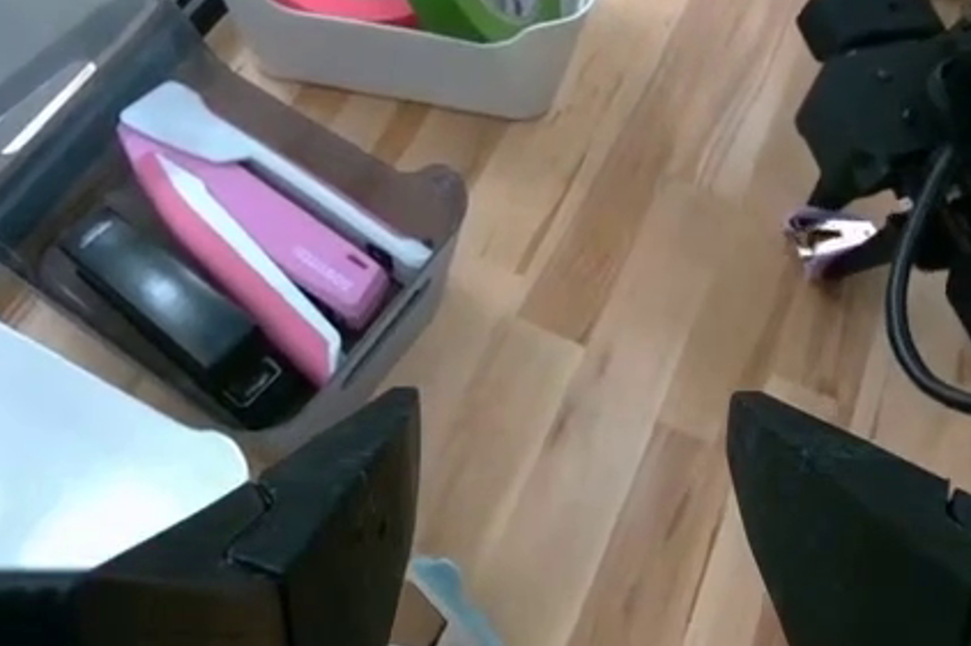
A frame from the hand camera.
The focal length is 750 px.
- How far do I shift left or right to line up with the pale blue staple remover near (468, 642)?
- left by 2.7 cm
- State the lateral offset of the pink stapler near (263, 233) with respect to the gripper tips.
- left by 12.5 cm
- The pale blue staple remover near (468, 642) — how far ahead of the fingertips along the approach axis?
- 13.7 cm
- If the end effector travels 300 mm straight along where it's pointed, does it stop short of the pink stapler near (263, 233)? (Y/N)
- N
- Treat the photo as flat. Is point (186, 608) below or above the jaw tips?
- below
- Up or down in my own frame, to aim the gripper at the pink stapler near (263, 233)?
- down
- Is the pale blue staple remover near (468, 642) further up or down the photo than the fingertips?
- down
